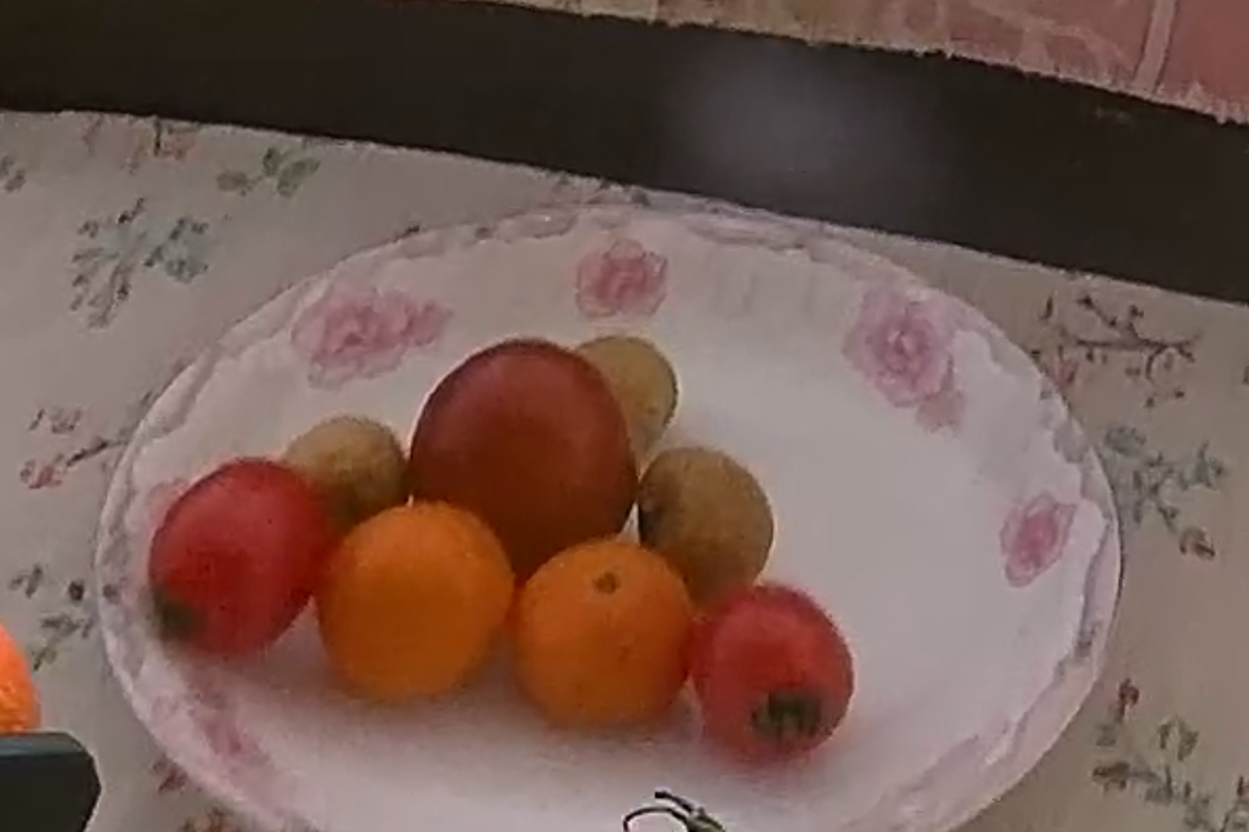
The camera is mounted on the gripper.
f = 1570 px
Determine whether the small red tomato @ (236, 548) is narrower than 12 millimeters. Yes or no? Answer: no
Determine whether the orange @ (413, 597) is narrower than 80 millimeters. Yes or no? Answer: yes
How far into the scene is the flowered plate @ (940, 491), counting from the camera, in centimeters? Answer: about 30.2 centimeters
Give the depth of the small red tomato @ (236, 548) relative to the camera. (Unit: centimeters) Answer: about 25.9 centimeters
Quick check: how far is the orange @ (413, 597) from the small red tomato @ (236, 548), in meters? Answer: about 0.031 meters
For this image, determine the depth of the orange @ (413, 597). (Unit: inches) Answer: about 10.3 inches
